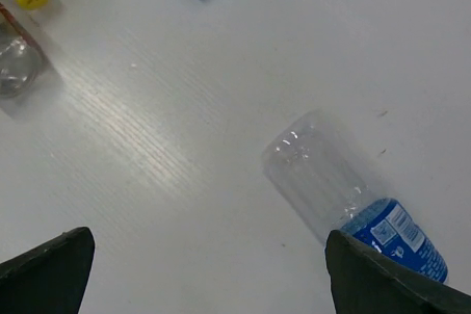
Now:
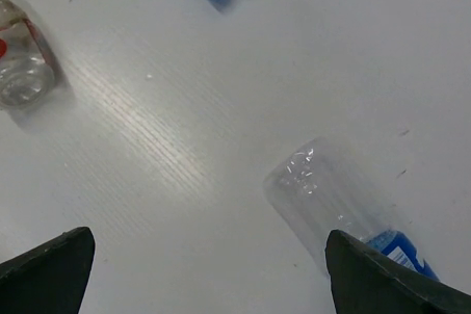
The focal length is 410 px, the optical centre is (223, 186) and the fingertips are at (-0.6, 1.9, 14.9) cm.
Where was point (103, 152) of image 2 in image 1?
[90, 141]
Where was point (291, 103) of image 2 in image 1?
[276, 86]
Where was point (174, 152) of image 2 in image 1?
[160, 139]
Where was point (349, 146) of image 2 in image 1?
[337, 123]
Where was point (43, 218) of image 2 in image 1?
[32, 210]
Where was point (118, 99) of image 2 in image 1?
[102, 88]
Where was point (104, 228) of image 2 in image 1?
[94, 217]
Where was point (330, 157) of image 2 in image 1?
[320, 133]
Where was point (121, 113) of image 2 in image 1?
[106, 103]
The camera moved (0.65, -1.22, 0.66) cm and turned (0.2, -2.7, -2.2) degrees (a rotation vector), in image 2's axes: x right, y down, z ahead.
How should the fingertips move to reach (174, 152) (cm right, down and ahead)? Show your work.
Match in image 1: (160, 139)
Lens distortion: small
Without the rotation = (160, 139) rotated by (-0.2, 2.7, 2.2) degrees = (181, 139)
Shift in y = 139 - 152 = -13 px
Pixels from centre = 139 - 186 = -47 px
Depth = (focal length * move down - pixels from centre * move ahead) / shift = (410 * (-1.22) - (-47) * 0.66) / (-13) = (-500.2 - (-31.02)) / (-13) = -469.18 / (-13) = 36.1 cm
Right of the camera = (x - centre x) * depth / focal length = (174 - 223) * 36.1 / 410 = -4.3 cm
Down from the camera = (y - centre y) * depth / focal length = (152 - 186) * 36.1 / 410 = -3.0 cm
Offset = (right, down, depth) - fingertips = (-4.3, -3.0, 36.1) - (-0.6, 1.9, 14.9) = (-3.7, -4.9, 21.2) cm
Between the fingers? no
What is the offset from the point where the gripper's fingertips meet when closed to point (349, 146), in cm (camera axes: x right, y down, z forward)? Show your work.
Match in image 1: (337, 123)
Lens distortion: too large to triangulate
Depth by eye ~ 36.1 cm
Right of the camera = (x - centre x) * depth / focal length = (349 - 223) * 36.1 / 410 = 11.1 cm
Down from the camera = (y - centre y) * depth / focal length = (146 - 186) * 36.1 / 410 = -3.5 cm
Offset = (right, down, depth) - fingertips = (11.1, -3.5, 36.1) - (-0.6, 1.9, 14.9) = (11.7, -5.4, 21.2) cm
Between the fingers? no
